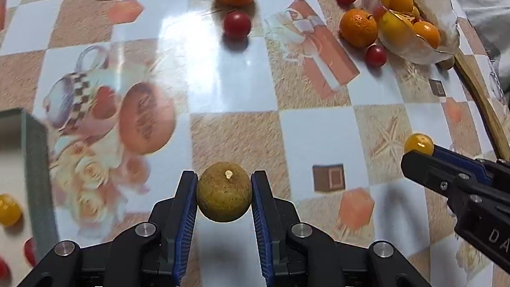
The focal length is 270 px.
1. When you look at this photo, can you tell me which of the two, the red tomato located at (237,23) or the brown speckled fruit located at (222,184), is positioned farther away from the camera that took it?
red tomato
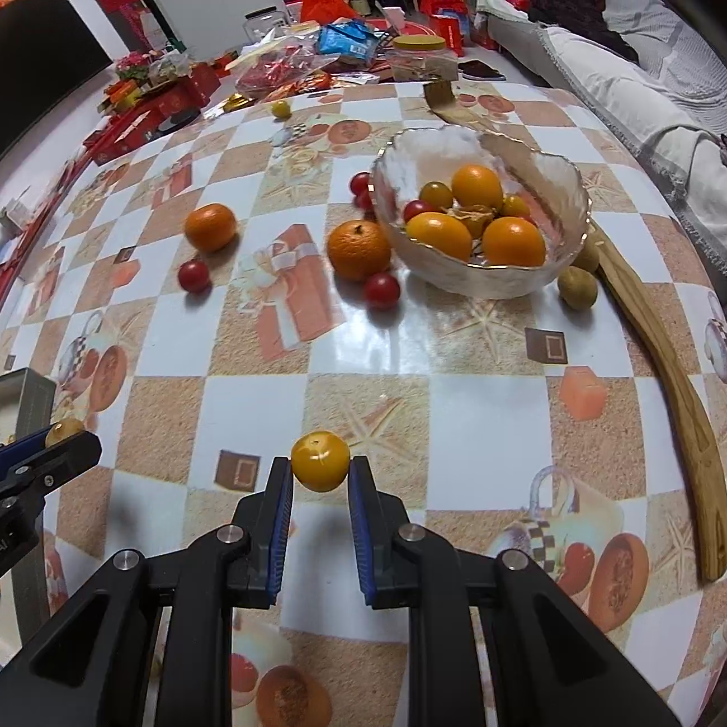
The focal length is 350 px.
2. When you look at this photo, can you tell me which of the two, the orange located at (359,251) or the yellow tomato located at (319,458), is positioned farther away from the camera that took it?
orange
